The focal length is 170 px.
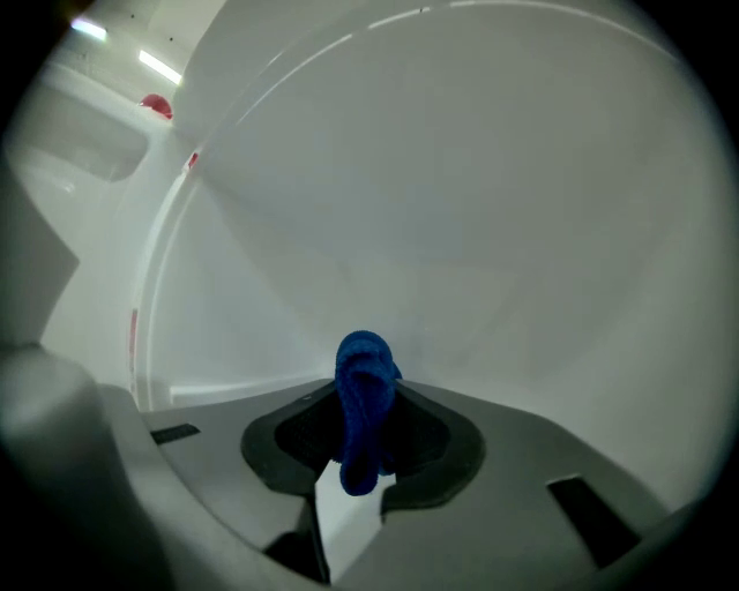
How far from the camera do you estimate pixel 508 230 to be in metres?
0.124

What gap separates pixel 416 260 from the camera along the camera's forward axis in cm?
16.0

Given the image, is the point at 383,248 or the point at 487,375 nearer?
the point at 487,375

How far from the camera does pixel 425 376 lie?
0.144m

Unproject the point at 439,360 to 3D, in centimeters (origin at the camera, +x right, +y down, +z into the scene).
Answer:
(6.0, 5.9, 14.1)

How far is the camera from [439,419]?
0.057 meters

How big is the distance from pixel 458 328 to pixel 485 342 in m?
0.025

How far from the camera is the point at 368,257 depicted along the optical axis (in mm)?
176

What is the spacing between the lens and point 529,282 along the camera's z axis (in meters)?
0.115

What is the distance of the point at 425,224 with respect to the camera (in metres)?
0.155

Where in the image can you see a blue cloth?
[363, 359]

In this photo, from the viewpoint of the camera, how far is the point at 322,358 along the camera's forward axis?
179 mm

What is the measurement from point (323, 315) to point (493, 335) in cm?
16.2

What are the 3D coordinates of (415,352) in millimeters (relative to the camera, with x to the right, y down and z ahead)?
(40, 54, 152)

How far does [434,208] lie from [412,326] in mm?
113

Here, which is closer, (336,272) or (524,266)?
(524,266)

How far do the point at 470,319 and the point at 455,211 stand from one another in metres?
0.098
